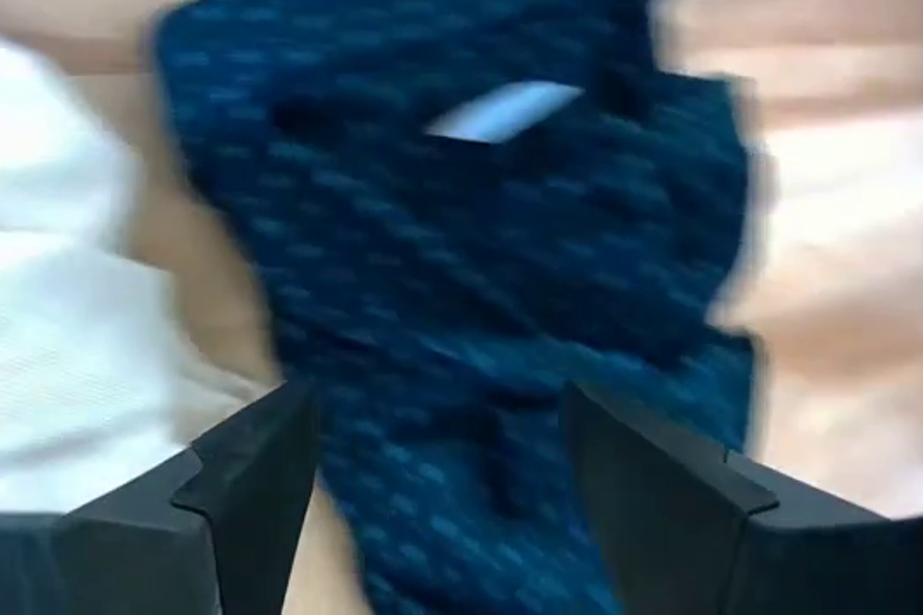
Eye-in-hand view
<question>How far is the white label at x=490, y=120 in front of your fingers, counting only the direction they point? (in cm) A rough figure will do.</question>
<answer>15 centimetres</answer>
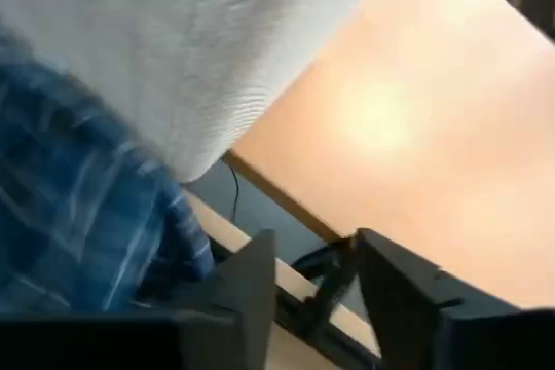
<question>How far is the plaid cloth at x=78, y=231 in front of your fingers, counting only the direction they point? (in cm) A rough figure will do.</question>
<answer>7 centimetres</answer>
